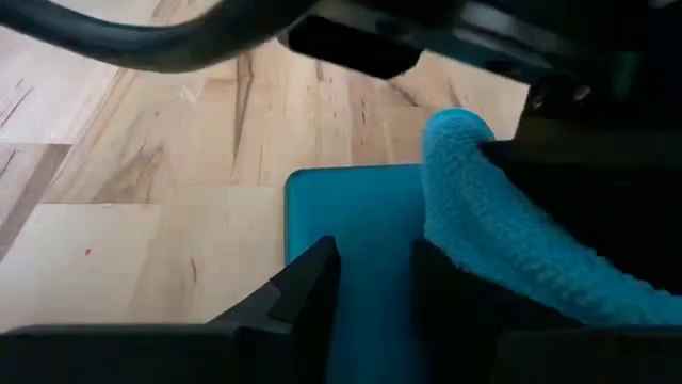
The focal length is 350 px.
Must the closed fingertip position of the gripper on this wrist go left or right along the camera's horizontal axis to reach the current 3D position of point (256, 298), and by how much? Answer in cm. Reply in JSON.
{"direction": "left", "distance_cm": 2.7}

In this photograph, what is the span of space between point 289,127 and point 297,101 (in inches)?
0.67

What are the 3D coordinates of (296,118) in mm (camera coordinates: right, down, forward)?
(-21, -34, 154)

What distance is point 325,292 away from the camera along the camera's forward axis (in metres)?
0.083

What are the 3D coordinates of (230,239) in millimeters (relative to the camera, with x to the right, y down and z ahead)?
(-39, 15, 119)

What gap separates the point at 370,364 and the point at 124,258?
0.086m

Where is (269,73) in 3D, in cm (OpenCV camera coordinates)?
(-3.7, -6.1, 17.2)

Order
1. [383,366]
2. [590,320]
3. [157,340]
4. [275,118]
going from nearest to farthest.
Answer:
[157,340], [590,320], [383,366], [275,118]

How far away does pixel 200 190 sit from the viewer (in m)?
0.130

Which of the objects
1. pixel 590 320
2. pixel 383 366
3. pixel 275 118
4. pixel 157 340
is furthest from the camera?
pixel 275 118

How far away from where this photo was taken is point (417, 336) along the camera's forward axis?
0.097 metres

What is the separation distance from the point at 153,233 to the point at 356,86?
0.359 ft

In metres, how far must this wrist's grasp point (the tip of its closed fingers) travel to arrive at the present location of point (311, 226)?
0.023

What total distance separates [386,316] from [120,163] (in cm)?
11.7

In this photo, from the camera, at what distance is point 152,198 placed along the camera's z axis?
0.416ft

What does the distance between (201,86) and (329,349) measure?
0.438 ft

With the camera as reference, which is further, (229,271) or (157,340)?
(229,271)

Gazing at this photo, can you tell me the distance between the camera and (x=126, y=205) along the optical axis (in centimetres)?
12.5

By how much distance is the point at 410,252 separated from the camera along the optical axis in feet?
0.358

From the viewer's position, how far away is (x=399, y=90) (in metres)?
0.168

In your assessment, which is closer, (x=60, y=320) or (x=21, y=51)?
(x=60, y=320)

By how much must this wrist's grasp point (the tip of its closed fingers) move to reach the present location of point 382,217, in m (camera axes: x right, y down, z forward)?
(0.003, -0.012, 0.006)

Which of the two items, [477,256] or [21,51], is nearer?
[477,256]

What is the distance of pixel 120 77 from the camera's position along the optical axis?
0.164m

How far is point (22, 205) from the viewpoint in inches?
4.79

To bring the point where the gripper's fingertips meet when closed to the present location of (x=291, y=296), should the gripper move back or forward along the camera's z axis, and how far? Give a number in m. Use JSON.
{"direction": "back", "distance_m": 0.041}

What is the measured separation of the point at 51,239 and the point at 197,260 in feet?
0.166
